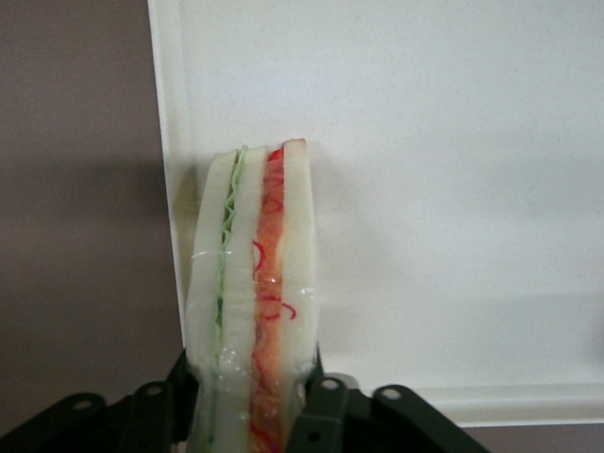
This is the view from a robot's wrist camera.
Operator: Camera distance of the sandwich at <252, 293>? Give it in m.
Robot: approx. 0.131 m
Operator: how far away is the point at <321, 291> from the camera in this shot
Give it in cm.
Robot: approx. 20.7 cm
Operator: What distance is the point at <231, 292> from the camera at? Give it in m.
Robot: approx. 0.132 m
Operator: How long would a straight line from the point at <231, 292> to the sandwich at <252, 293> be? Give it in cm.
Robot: approx. 0.8 cm
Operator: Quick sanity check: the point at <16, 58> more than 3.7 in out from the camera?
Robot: yep
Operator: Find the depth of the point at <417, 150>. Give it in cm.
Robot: approx. 18.9 cm
